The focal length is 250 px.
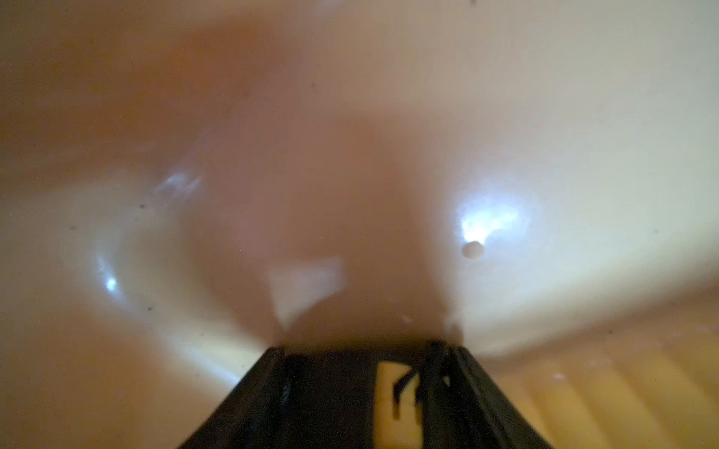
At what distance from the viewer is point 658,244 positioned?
73 mm

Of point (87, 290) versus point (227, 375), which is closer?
point (87, 290)

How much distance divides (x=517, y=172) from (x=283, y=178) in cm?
6.0

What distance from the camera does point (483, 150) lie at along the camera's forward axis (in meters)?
0.061

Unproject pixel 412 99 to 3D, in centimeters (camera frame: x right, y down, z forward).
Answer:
(1.1, -2.5, 5.6)

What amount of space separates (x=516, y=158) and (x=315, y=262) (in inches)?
2.41

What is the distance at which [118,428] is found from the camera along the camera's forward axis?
77 mm

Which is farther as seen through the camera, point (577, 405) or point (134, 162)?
point (577, 405)

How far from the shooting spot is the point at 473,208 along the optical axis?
0.068 m

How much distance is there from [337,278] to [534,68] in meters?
0.071

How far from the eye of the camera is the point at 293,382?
0.086m

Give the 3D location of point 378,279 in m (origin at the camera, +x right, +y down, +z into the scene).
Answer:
(0.005, 0.018, 0.082)

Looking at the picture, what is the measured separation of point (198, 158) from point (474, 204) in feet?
0.238

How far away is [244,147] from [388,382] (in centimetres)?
7.2

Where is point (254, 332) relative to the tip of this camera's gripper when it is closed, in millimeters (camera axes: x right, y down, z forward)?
(-41, -10, 0)

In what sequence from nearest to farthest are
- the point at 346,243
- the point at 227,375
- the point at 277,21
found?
the point at 277,21, the point at 346,243, the point at 227,375

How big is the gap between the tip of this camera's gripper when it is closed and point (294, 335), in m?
0.027

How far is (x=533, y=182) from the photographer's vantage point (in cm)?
6.5

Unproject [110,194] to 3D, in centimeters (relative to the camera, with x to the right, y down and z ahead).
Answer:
(-6.8, -0.6, 6.8)

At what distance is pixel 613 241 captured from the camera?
0.073m

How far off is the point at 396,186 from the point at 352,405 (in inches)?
2.31

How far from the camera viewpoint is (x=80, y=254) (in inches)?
3.00

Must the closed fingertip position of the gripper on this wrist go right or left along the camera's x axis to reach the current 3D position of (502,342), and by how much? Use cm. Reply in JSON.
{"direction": "right", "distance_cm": 5.4}

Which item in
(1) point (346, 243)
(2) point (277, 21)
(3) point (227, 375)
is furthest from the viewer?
(3) point (227, 375)

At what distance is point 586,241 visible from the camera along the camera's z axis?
7.3 centimetres
